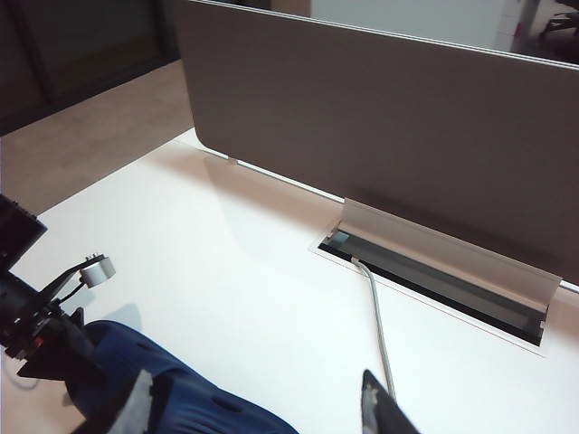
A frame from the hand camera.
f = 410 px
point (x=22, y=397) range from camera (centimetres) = 54
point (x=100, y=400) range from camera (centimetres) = 47
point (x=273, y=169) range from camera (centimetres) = 90
